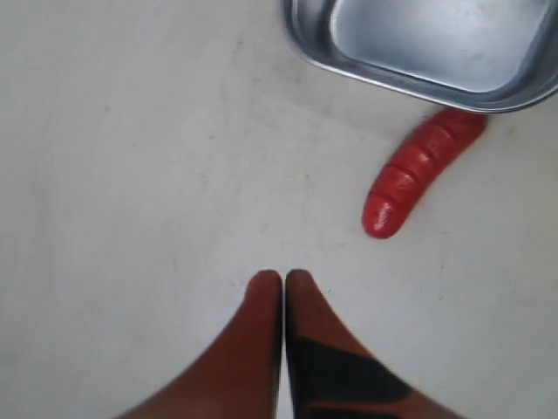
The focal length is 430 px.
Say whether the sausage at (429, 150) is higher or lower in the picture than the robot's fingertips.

higher

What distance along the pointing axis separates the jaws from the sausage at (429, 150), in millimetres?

129 millimetres

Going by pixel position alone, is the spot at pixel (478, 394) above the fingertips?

no

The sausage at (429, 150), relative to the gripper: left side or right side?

right

